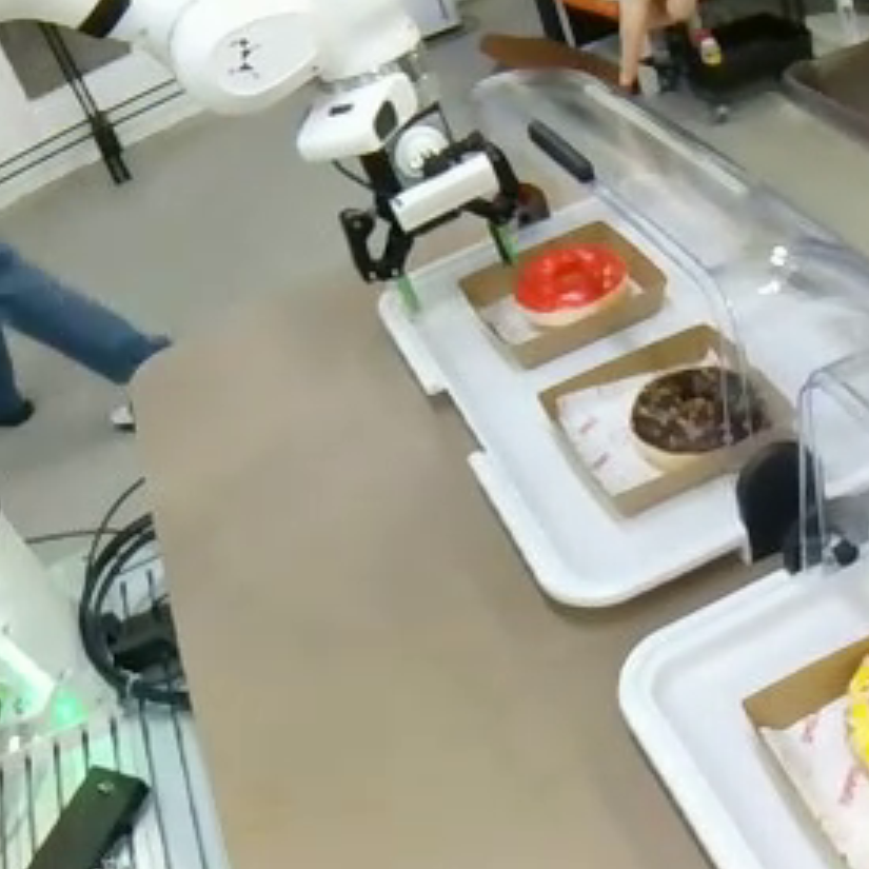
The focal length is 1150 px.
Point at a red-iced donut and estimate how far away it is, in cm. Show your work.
Position in the image: (570, 285)
Opposite edges: (520, 299), (625, 265)
Size in the image = √((625 - 520)² + (299 - 265)²) = 110 px
Physical size ≈ 9.1 cm
Depth = focal length × physical size / size in the image = 1150 × 9.1 / 110 = 95.1 cm
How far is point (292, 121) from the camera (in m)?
3.698
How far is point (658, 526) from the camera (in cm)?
71.9
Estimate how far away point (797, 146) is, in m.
2.659
